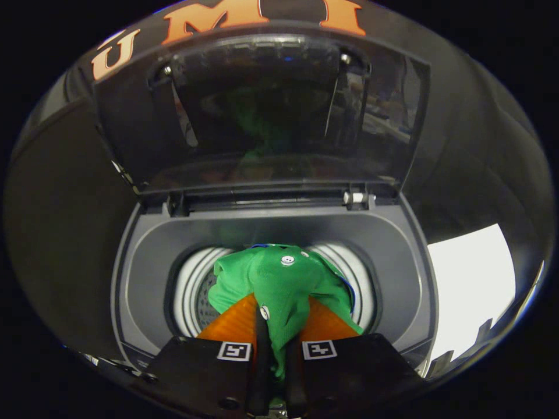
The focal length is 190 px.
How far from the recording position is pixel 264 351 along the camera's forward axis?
0.216 feet

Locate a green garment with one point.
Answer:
[282,285]

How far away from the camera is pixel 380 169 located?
20.2 centimetres

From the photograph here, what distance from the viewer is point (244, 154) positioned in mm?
197

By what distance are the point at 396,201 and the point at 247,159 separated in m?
0.199

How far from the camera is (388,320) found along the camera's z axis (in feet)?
0.534

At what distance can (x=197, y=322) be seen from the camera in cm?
19.4

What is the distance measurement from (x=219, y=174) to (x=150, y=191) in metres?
0.107

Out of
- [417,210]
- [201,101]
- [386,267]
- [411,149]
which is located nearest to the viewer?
[201,101]

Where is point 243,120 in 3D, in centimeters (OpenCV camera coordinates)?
(-3.6, -10.1, 16.8)

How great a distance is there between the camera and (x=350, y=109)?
153 mm

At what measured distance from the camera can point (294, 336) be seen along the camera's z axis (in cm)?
7.9

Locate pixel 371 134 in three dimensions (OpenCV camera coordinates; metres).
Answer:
(0.098, -0.093, 0.173)

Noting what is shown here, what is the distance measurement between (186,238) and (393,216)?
272 millimetres

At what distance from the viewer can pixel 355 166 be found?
0.667 feet

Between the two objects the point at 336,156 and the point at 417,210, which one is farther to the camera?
the point at 417,210

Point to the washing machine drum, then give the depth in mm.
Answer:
[191, 285], 229 mm

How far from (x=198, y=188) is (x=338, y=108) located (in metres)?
0.187

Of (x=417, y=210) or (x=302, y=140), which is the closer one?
(x=302, y=140)
